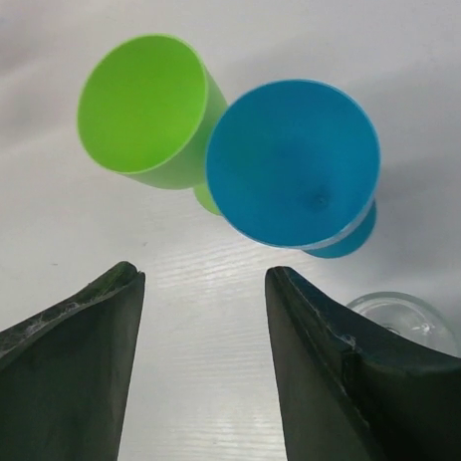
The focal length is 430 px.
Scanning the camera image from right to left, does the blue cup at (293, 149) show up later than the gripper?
no
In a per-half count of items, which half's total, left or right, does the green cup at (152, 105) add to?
left
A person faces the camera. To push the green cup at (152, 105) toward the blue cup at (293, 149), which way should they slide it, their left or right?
left
